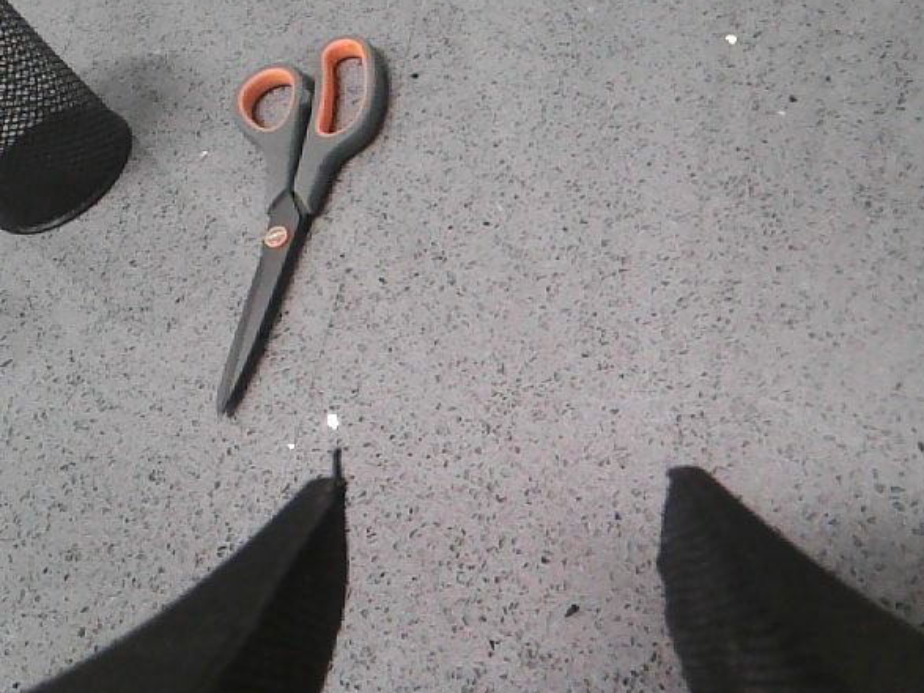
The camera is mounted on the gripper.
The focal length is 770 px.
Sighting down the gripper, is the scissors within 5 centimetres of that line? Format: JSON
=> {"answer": false}
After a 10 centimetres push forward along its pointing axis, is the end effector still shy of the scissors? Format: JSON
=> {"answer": true}
